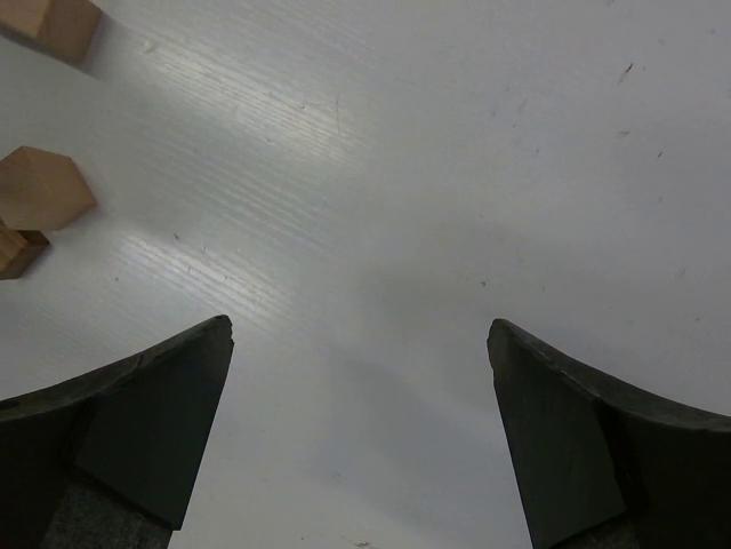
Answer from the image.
Tapping the tan cube at <21, 246> on its right edge sends it which way, away from the centre or toward the centre of the image?
away from the centre
With pixel x increasing to the right, is the tan cube at <21, 246>'s x-coordinate minus the image centre's x negative or positive?
negative
To retreat from the tan block at <43, 191>, should a gripper at the image's centre head right or left in the picture?
right
